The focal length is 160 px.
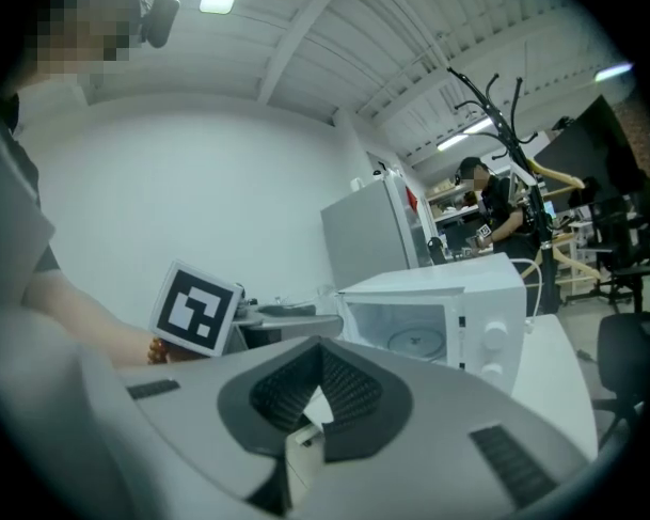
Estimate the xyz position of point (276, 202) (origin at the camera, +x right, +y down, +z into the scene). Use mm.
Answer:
(-327, -393, 1034)

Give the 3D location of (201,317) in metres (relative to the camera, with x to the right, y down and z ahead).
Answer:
(-0.097, 0.046, 0.104)

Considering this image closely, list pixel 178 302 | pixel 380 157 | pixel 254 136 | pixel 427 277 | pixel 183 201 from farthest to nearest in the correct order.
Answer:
pixel 380 157 → pixel 254 136 → pixel 183 201 → pixel 427 277 → pixel 178 302

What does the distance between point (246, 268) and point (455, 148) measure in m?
4.08

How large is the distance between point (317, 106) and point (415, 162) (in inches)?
94.36

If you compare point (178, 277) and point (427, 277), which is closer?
point (178, 277)

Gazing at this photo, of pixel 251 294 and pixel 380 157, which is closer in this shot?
pixel 251 294

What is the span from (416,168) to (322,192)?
3062 millimetres

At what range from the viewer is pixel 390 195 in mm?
755

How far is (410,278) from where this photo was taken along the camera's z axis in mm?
415

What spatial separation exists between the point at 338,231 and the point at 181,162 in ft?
3.62

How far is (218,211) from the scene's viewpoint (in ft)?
2.65

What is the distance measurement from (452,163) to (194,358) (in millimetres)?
4089

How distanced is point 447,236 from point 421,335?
2.72 m

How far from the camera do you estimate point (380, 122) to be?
1706mm

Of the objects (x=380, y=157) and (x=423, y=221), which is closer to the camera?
(x=380, y=157)

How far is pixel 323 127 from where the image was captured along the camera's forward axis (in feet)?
4.94

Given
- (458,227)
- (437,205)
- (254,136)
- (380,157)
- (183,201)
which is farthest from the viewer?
(437,205)

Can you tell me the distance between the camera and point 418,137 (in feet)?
7.46

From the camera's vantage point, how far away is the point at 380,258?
0.86 metres

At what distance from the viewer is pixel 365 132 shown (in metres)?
1.57

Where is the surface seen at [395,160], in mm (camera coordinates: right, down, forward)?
(953, -1327, 1860)

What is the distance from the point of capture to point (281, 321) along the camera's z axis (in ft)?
0.49
